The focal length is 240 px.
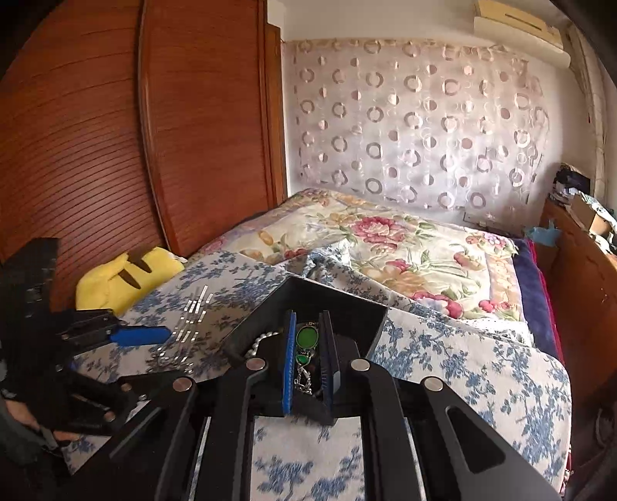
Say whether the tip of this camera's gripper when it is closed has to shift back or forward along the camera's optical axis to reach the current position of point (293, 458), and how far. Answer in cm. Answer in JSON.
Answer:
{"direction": "forward", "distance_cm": 3.1}

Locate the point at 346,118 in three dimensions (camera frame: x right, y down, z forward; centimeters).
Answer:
(33.6, -122.2, 178.0)

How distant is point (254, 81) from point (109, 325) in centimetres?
130.5

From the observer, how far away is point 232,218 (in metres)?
1.19

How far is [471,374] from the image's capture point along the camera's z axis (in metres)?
0.21

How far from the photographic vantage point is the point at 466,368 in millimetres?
215

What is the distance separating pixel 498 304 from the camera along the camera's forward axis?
63.7 centimetres

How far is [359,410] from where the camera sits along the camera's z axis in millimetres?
66

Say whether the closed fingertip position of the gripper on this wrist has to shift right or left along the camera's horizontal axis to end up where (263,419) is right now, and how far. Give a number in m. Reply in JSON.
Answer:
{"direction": "left", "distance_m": 0.044}

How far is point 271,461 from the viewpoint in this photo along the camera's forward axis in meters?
0.16

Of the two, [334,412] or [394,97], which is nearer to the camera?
[334,412]

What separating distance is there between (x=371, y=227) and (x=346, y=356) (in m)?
1.12

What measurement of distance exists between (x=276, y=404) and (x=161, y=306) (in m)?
0.35

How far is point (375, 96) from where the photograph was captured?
5.102 feet

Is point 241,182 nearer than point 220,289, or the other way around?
point 220,289

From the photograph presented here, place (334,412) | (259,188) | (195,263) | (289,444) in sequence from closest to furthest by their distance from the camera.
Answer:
(334,412) < (289,444) < (195,263) < (259,188)

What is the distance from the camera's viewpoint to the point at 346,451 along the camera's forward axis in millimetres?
163

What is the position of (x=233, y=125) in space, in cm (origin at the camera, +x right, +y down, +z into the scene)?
(-36.0, -65.8, 99.3)

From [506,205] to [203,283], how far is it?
83.60 inches

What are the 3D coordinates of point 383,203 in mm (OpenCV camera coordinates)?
(682, -510, 2024)

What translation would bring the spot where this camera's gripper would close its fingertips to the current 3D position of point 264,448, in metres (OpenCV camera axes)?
(-0.041, 0.139, 0.039)

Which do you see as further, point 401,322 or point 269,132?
point 269,132

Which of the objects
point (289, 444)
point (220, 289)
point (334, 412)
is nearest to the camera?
point (334, 412)

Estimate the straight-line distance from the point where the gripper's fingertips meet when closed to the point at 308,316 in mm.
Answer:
170

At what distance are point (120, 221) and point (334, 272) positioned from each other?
800 millimetres

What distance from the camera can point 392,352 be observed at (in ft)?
0.83

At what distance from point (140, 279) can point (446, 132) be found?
2.08m
